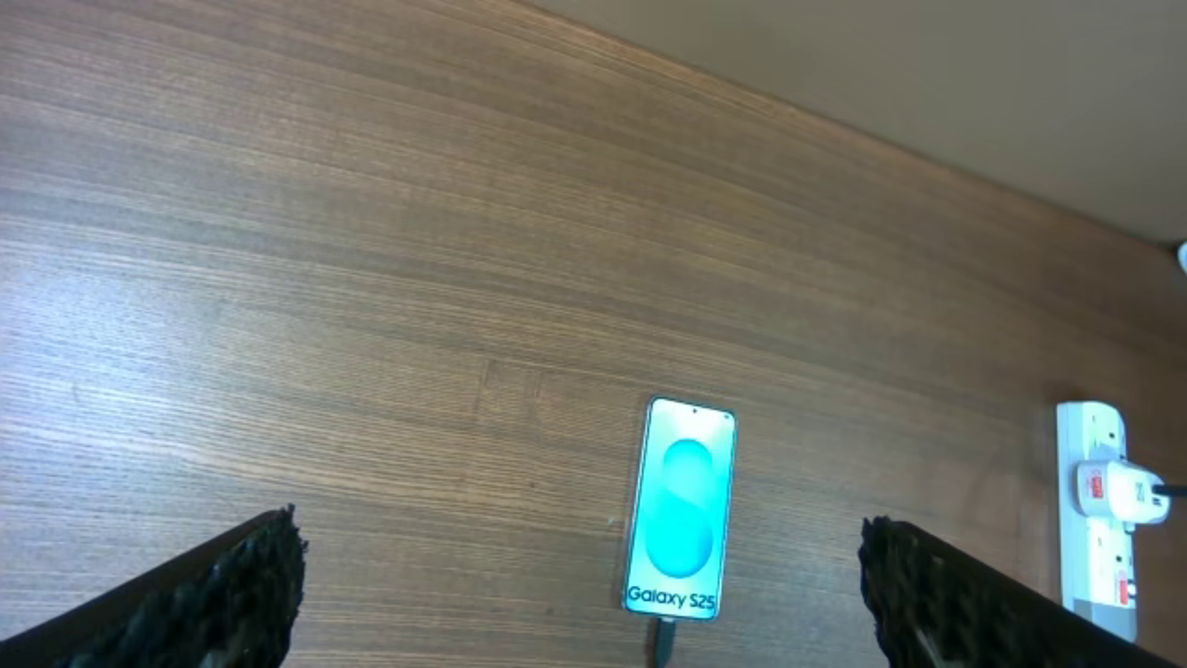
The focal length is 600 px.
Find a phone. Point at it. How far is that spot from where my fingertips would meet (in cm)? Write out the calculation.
Where the fingertips would meet: at (588, 548), depth ≈ 9.5 cm
Phone: at (690, 433), depth ≈ 43.3 cm
Ahead = object depth - fingertip depth = 43.3 - 9.5 = 33.8 cm
Right of the fingertips ≈ 7.0 cm
Down from the fingertips ≈ 3.6 cm
Straight-line distance = sqrt(ahead^2 + right^2 + down^2) = sqrt(33.8^2 + 7.0^2 + 3.6^2) = 34.7 cm
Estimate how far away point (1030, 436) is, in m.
0.546
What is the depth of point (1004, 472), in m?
0.528
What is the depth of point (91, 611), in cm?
6.1
